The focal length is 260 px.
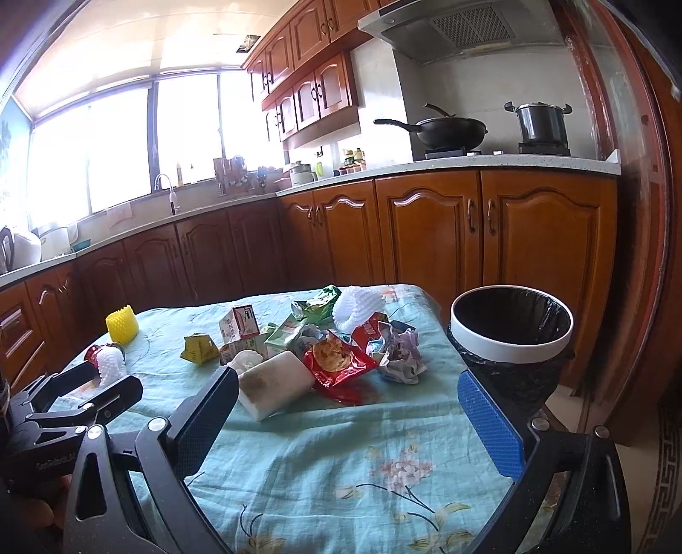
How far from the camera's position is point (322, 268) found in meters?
1.500

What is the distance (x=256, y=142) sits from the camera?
2041mm

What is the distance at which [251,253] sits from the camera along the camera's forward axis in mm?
1622

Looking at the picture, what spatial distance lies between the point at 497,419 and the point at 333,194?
127.1 centimetres

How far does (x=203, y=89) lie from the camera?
1595 millimetres

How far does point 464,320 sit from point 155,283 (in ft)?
5.133

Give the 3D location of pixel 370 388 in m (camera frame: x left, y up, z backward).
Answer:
(-0.026, -0.108, -0.279)

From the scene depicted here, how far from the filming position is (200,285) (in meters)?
1.442

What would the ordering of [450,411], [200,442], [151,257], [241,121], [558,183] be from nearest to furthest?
1. [200,442]
2. [450,411]
3. [558,183]
4. [151,257]
5. [241,121]

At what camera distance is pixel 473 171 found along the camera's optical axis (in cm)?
69.2

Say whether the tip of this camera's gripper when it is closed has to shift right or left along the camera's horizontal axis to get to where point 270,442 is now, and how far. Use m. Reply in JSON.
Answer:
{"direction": "left", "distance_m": 0.075}

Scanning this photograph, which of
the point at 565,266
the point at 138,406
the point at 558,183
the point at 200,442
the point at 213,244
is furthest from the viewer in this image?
the point at 213,244

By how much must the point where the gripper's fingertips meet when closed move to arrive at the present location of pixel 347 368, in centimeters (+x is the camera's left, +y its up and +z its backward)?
(0.0, -4.5, -14.6)

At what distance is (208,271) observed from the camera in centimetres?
145.8

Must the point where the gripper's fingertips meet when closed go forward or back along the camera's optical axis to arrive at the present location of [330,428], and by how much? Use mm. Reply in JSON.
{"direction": "forward", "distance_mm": 94}

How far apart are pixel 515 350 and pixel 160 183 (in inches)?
90.84

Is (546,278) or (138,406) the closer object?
(138,406)

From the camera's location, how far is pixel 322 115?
1442 millimetres

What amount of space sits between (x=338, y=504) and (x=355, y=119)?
6.294 feet

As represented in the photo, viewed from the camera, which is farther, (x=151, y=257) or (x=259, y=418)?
(x=151, y=257)

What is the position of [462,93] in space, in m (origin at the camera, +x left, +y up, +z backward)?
(-0.621, 1.064, -1.005)

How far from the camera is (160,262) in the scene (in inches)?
49.29

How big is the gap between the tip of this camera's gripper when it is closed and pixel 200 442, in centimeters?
8.1

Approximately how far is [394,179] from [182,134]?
1.932 m

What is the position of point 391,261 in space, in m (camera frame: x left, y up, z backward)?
(-0.188, 0.129, -1.100)

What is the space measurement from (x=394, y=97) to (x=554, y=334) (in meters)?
1.310
